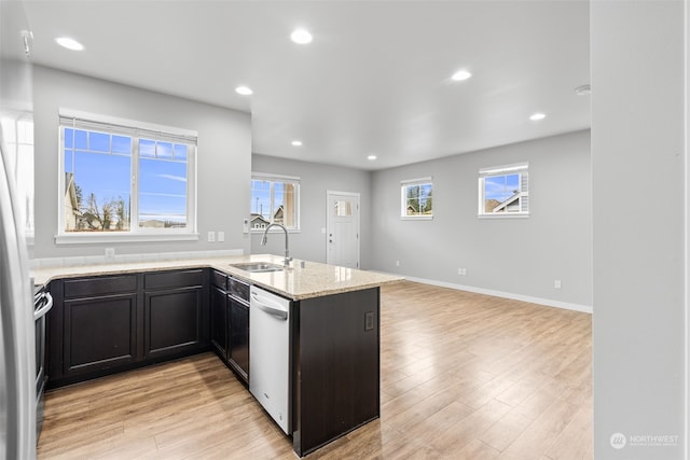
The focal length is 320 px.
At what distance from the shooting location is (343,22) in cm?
227

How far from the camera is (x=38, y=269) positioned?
8.87 feet

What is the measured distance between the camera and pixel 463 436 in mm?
1974

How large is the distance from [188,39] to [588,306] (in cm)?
600

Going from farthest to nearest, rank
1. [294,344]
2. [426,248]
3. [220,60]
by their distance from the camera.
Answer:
[426,248]
[220,60]
[294,344]

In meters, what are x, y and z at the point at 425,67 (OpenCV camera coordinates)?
(0.73, -1.48, 2.91)

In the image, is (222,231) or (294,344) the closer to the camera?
(294,344)

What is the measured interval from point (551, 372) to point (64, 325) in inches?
160

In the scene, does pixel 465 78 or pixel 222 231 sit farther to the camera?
pixel 222 231

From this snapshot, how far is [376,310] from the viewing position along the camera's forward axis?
217 cm

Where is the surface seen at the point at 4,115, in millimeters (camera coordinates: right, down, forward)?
(-653, -219, 615)

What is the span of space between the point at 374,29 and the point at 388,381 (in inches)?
109

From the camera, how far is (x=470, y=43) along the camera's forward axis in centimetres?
252

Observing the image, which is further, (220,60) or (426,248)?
(426,248)

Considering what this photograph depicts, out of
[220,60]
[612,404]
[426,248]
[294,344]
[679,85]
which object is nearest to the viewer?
[679,85]

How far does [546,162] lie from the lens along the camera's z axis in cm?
520

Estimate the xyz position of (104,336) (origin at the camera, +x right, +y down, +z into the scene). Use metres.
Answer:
(-2.00, 0.89, 2.66)

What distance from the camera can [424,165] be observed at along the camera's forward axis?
7082 millimetres

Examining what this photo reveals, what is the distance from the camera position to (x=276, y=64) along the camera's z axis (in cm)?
287

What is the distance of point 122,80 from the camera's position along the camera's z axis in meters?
3.13

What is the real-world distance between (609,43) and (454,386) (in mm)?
2544

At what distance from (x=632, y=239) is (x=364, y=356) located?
1.71 metres

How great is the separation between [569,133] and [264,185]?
17.8 feet
